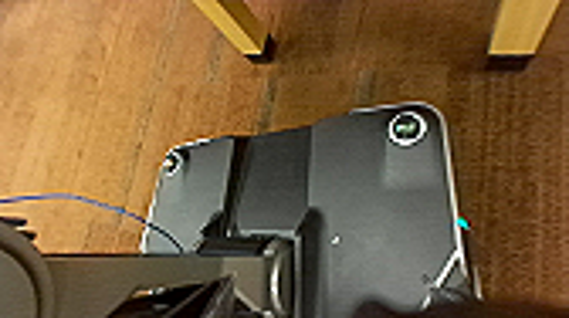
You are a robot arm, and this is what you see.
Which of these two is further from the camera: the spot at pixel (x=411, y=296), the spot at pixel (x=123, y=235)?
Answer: The spot at pixel (x=123, y=235) is the farther one.
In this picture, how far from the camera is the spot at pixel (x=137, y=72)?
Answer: I'd say 145.2 cm.
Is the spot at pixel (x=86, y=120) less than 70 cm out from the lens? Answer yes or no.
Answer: no
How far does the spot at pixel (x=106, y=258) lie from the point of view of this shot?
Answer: It's about 25.7 cm away.
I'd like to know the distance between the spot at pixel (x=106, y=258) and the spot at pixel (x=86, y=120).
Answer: Around 163.1 cm, point to point.
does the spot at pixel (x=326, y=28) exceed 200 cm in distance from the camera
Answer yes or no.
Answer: no
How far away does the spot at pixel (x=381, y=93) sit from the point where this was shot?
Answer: 83.3 cm.
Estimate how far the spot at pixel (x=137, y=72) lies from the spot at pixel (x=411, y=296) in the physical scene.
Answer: Roughly 147.8 cm.
